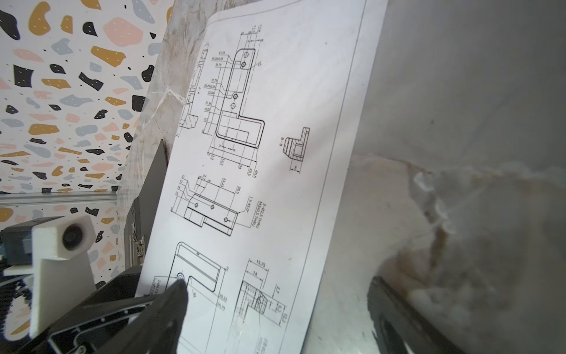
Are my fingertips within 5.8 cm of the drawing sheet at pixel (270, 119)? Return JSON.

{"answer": false}

